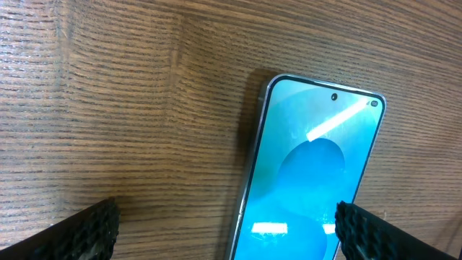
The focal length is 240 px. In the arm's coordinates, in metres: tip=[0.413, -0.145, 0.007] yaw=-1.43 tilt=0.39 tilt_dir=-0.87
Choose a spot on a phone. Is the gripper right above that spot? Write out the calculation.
Phone: at (320, 118)
Spot straight below the gripper: (216, 191)
Error right in the image ≈ 0.049 m
Error up in the image ≈ 0.034 m
Image right, in the arm's axes = (cos(yaw), sin(yaw)) = (cos(-1.43), sin(-1.43)) = (0.140, -0.990)
Image up, in the arm's axes = (-sin(yaw), cos(yaw)) = (0.990, 0.140)
Move = error right × image right + error up × image up = 0.049 × (0.140, -0.990) + 0.034 × (0.990, 0.140) = (0.041, -0.044) m
New position = tip + move = (0.413, -0.145) + (0.041, -0.044) = (0.454, -0.189) m
Distance to move = √(0.041² + (-0.044)²) = 0.060 m
Lined up (within 0.02 m)? 0.060 ≥ 0.02, so no
